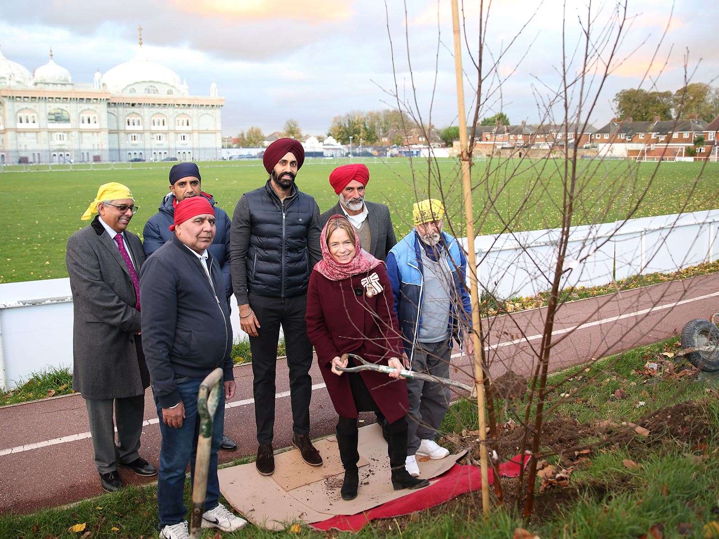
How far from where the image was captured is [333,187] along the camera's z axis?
516 centimetres

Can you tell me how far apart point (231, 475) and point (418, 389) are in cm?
154

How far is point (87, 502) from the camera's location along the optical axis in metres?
4.20

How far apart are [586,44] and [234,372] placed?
17.6 ft

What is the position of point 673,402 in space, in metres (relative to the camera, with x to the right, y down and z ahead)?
(2.34, 0.99, 4.69)

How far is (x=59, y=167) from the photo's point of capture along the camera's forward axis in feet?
223

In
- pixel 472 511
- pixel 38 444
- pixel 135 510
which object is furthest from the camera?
pixel 38 444

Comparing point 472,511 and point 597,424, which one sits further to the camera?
point 597,424

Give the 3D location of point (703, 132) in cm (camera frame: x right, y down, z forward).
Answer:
(220, -88, 404)

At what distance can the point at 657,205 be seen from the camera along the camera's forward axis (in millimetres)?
21122

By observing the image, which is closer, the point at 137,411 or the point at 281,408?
the point at 137,411

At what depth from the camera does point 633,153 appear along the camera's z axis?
186 inches

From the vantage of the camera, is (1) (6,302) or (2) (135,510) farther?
(1) (6,302)

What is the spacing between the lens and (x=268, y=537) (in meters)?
3.52

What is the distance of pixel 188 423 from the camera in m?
3.80

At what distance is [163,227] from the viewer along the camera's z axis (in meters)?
5.14

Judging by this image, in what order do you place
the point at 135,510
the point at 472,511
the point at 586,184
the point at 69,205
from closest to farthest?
the point at 586,184 → the point at 472,511 → the point at 135,510 → the point at 69,205

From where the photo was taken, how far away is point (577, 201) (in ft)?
10.0

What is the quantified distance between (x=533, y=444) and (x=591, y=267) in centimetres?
793

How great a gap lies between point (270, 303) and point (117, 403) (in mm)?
1453

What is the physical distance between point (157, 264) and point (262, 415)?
169 centimetres

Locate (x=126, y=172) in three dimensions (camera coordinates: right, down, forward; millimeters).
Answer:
(-20865, -8712, 55081)

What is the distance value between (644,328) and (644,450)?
4692mm
